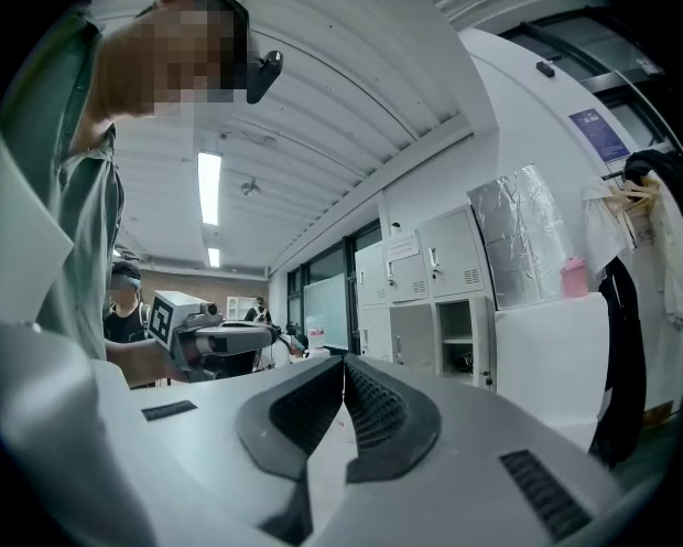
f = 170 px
**Question:** Report the depth value at point x=260, y=175. Measure in feet.
**Answer:** Roughly 5.5 ft.

**Question:** I want to know how far point x=280, y=191 is from the camera. Measure in feet.
**Answer:** Roughly 6.5 ft.

**Question:** between point x=307, y=297 and point x=385, y=277 which is further from camera
**Answer:** Point x=307, y=297.

**Question:** Hey, which is nearer the camera, point x=402, y=165 or point x=392, y=302?
**Answer:** Point x=392, y=302.

